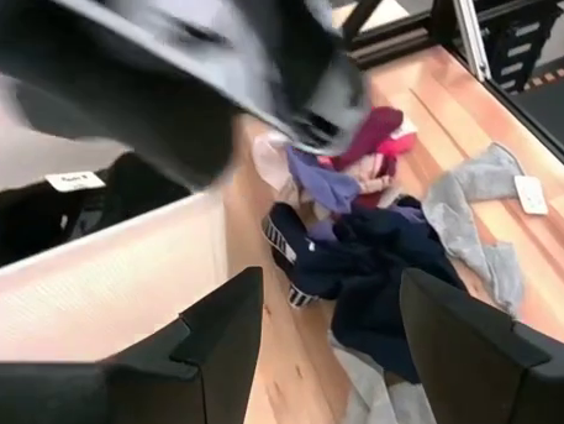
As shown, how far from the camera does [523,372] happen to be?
5.5cm

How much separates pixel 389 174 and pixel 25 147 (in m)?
0.45

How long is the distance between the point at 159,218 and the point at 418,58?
55.1 centimetres

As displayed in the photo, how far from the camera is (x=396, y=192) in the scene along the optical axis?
1.661 ft

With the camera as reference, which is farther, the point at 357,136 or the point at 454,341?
the point at 357,136

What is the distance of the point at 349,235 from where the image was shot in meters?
0.41

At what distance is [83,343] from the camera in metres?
0.37

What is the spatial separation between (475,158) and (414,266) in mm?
193

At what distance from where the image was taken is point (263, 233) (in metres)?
0.51

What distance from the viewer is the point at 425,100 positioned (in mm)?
599

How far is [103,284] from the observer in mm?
310

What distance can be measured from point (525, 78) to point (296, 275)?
2.313ft

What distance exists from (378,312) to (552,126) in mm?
1590

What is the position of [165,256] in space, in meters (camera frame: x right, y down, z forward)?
(-0.092, 0.035, 0.321)

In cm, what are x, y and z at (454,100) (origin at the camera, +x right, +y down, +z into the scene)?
(26.1, -16.8, 59.2)

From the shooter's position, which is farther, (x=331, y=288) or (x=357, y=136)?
(x=357, y=136)

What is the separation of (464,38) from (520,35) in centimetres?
17.4

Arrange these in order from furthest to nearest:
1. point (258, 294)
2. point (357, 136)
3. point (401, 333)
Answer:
point (357, 136), point (401, 333), point (258, 294)

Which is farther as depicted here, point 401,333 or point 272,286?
point 272,286

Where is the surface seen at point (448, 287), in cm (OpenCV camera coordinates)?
(3.7, 1.7, 8.6)

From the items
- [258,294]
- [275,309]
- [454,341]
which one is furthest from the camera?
[275,309]

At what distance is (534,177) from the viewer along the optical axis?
488 mm

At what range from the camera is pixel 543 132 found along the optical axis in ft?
1.76
